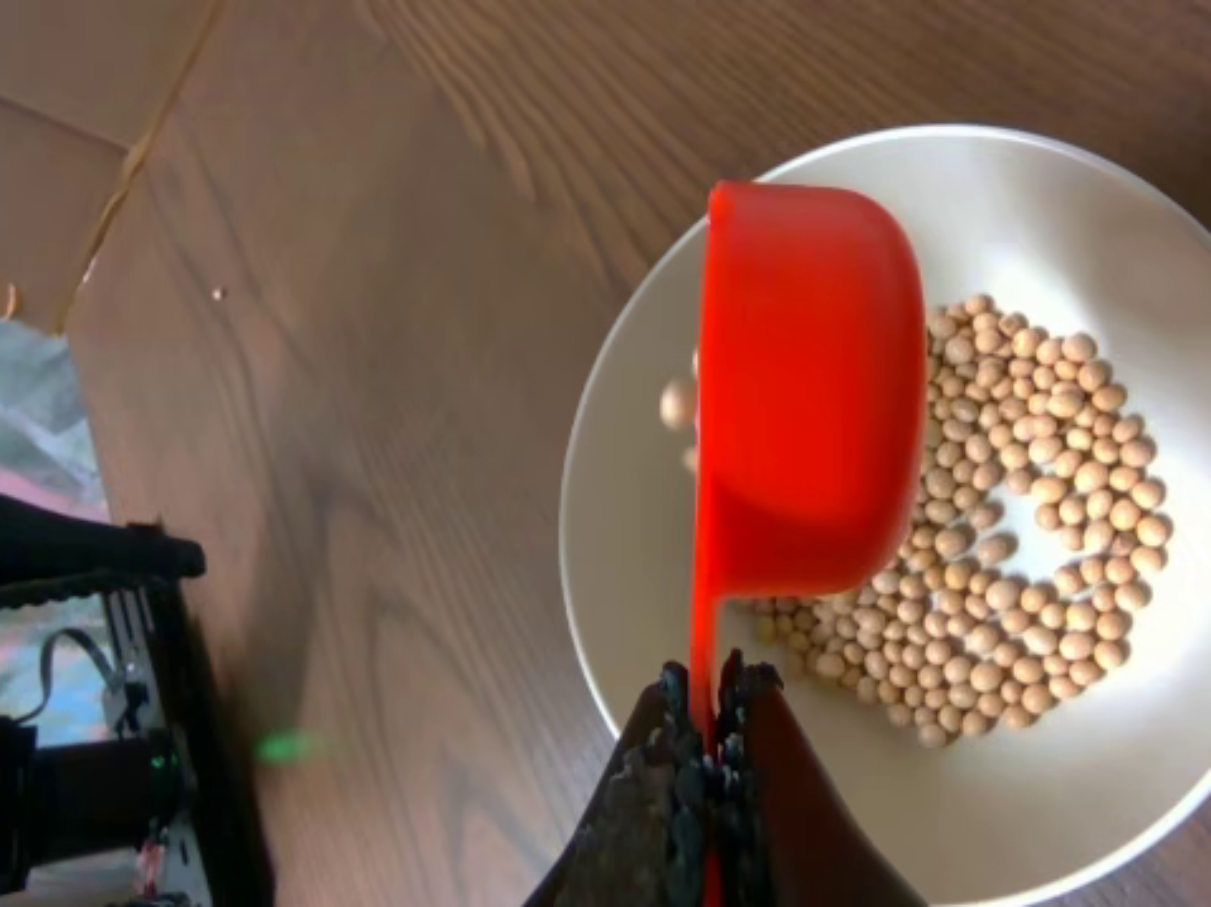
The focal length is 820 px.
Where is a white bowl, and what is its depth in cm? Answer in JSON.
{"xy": [1007, 817], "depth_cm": 17.9}
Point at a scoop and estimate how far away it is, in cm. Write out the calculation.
Pixel: (810, 299)
Edges: (698, 463), (915, 470)
Span in the image = √((915 - 698)² + (470 - 463)²) = 217 px
True span ≈ 2.6 cm
Distance = focal length · true span / span in the image = 820 · 2.6 / 217 = 9.8 cm
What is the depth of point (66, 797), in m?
0.447
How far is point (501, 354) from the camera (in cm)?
41.1
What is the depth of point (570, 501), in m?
0.225
